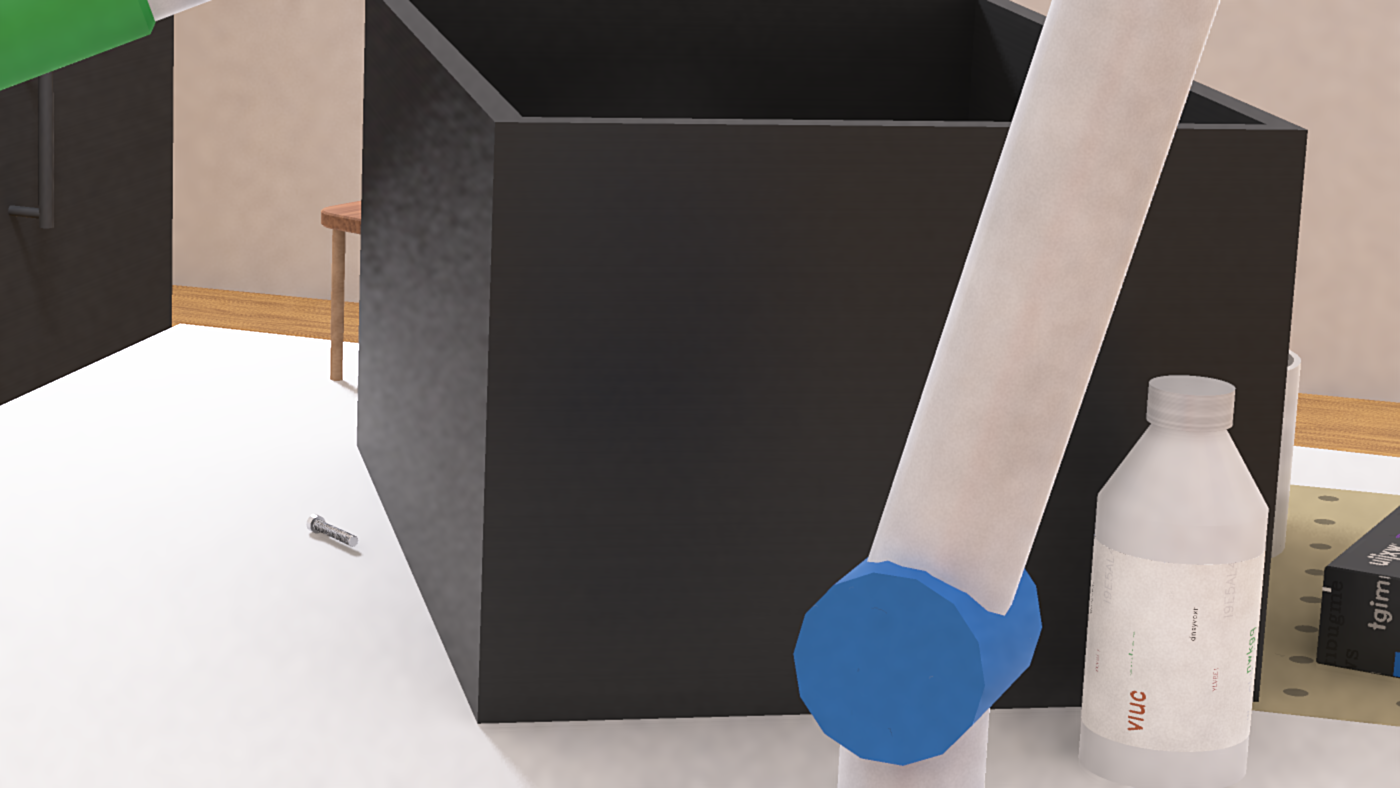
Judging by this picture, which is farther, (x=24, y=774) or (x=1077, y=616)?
(x=1077, y=616)

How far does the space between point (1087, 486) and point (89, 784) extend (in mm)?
379

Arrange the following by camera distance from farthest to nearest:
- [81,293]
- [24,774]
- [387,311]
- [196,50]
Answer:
[196,50]
[81,293]
[387,311]
[24,774]

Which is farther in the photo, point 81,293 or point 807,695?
point 81,293

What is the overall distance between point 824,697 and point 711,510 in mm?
253

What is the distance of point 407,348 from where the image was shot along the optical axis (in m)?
1.411

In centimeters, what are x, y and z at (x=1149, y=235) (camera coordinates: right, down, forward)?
(16.4, -5.8, 123.1)

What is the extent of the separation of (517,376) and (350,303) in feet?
12.376

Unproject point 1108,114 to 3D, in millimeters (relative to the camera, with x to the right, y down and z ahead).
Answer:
(111, -76, 919)

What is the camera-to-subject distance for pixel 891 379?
4.013 feet

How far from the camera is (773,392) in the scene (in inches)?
47.84

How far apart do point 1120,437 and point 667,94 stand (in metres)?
0.406

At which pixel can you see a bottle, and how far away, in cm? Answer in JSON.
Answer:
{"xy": [1175, 599], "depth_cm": 116.9}

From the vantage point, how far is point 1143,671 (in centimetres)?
117.8

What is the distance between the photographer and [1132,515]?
46.06 inches

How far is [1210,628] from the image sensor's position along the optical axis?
3.845 ft

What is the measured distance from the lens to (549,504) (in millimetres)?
1208

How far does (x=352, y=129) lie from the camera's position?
16.039 feet
